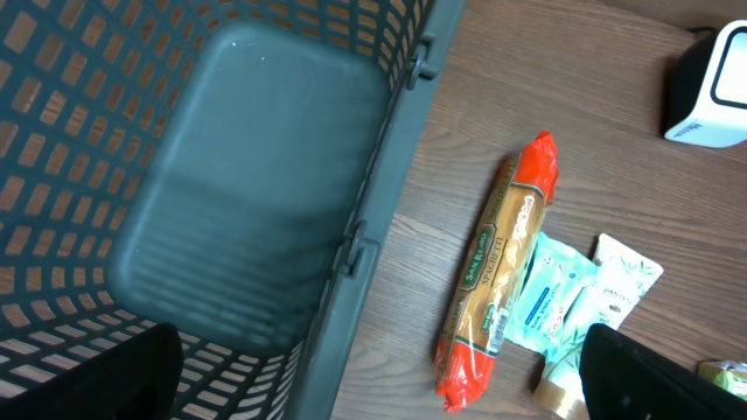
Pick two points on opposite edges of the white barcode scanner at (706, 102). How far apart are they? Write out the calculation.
True span ≈ 12.9 cm
Edges: (706, 37), (706, 145)
Span in pixels = 145 − 37 = 108 px
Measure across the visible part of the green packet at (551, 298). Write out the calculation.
True span ≈ 12.5 cm
Edges: (533, 350), (570, 246)
Span in pixels = √((570 − 533)² + (350 − 246)²) = 110 px
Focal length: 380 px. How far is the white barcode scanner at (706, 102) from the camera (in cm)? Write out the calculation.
Depth = focal length × true span ÷ span in pixels = 380 × 12.9 ÷ 108 = 45.4 cm
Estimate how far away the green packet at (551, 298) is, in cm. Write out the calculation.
Depth = focal length × true span ÷ span in pixels = 380 × 12.5 ÷ 110 = 43.2 cm
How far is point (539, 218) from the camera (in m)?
0.412
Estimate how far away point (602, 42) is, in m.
0.509
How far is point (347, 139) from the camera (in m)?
0.445
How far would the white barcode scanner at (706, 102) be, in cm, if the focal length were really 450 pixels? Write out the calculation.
Depth = focal length × true span ÷ span in pixels = 450 × 12.9 ÷ 108 = 53.8 cm
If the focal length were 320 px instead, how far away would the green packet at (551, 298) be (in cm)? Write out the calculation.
Depth = focal length × true span ÷ span in pixels = 320 × 12.5 ÷ 110 = 36.4 cm
